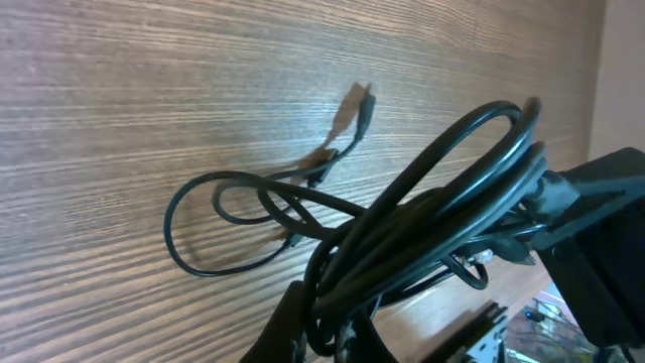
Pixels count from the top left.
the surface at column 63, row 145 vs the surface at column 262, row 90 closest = surface at column 63, row 145
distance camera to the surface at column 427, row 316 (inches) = 15
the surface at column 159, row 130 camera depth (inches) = 7
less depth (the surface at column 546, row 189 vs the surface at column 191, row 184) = surface at column 546, row 189
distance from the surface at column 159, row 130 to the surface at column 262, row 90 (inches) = 3
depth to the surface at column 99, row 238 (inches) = 7
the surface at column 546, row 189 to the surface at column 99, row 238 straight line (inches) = 8
